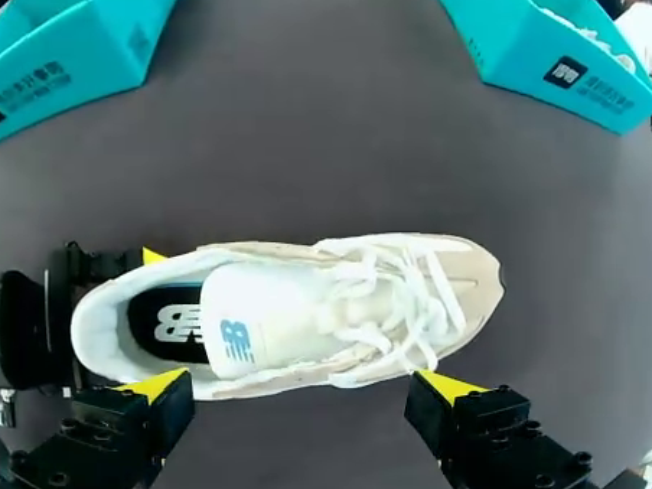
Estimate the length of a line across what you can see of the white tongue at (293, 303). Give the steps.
True span ≈ 5.1 cm
Edge pixels: (286, 266), (305, 359)
Span in pixels = √((305 − 286)² + (359 − 266)²) = 95 px
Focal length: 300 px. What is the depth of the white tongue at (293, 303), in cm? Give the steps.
Depth = focal length × true span ÷ span in pixels = 300 × 5.1 ÷ 95 = 16.1 cm
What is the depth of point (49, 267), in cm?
16.0
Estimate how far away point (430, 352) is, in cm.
15.2
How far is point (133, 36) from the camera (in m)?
0.226
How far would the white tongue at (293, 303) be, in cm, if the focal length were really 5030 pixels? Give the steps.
Depth = focal length × true span ÷ span in pixels = 5030 × 5.1 ÷ 95 = 270.0 cm
